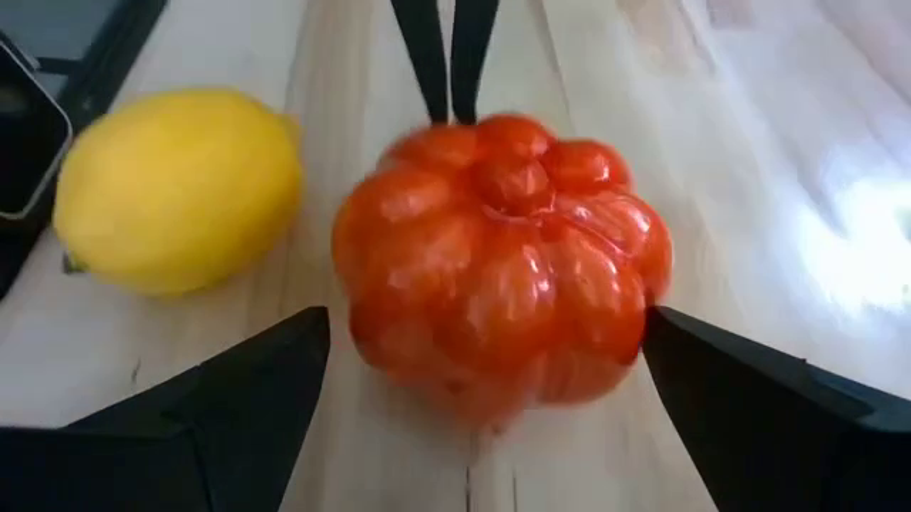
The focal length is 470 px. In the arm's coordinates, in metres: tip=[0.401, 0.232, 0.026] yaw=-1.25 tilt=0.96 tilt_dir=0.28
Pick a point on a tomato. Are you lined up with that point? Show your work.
Tomato: at (498, 256)
Spot straight below the gripper: (499, 333)
Error right in the image ≈ -0.004 m
Error up in the image ≈ 0.004 m
Image right, in the arm's axes = (cos(yaw), sin(yaw)) = (cos(-1.25), sin(-1.25)) = (0.315, -0.949)
Image up, in the arm's axes = (-sin(yaw), cos(yaw)) = (0.949, 0.315)
Move = error right × image right + error up × image up = -0.004 × (0.315, -0.949) + 0.004 × (0.949, 0.315) = (0.003, 0.005) m
Goal = tip + move = (0.401, 0.232) + (0.003, 0.005) = (0.404, 0.237) m
Length of the move = √(0.003² + 0.005²) = 0.006 m
Lined up (within 0.02 m)? 0.006 < 0.02, so yes
